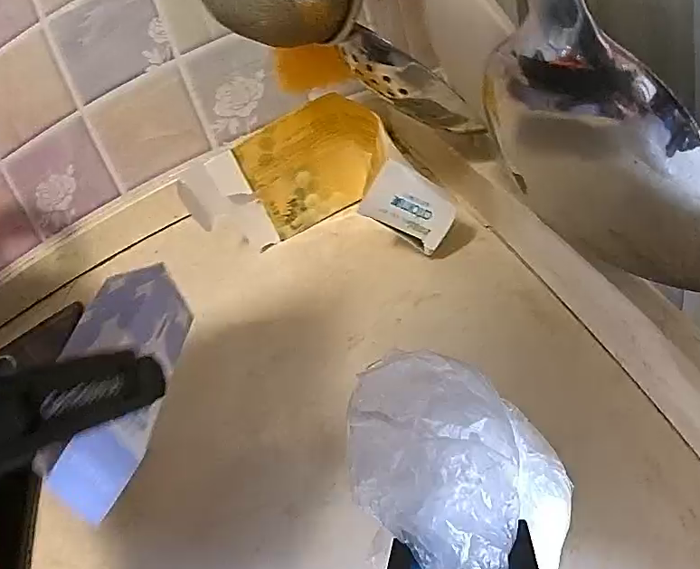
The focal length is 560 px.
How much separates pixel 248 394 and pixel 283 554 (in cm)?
9.8

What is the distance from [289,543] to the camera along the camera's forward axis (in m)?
0.195

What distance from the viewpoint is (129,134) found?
49.6cm

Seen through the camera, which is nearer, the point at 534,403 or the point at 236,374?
the point at 534,403

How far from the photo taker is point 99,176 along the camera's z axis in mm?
508

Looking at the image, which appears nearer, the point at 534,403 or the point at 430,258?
the point at 534,403

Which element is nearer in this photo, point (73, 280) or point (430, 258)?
point (430, 258)

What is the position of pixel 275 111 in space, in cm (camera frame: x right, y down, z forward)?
(-7.4, -16.5, 51.3)

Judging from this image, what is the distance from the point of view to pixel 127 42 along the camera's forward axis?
1.485 ft

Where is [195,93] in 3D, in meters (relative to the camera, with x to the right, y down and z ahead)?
(-0.147, -0.181, 0.490)

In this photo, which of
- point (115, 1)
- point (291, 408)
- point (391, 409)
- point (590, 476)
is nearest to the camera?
point (391, 409)

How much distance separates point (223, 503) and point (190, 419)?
65 mm

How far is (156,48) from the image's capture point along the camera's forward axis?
462 mm

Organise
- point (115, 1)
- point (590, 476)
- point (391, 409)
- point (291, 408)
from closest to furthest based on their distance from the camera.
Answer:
point (391, 409), point (590, 476), point (291, 408), point (115, 1)

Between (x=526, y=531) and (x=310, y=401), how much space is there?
16.6 cm

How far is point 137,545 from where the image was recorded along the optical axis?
217 mm

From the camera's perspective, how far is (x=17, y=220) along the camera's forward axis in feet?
1.661

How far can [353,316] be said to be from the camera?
0.297 m

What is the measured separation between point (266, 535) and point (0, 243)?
48.5 cm

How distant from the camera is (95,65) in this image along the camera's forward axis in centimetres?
45.6

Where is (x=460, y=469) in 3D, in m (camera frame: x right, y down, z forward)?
(0.021, 0.035, 0.102)

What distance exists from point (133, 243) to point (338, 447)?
0.381 metres

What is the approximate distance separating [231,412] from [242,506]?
0.193 ft
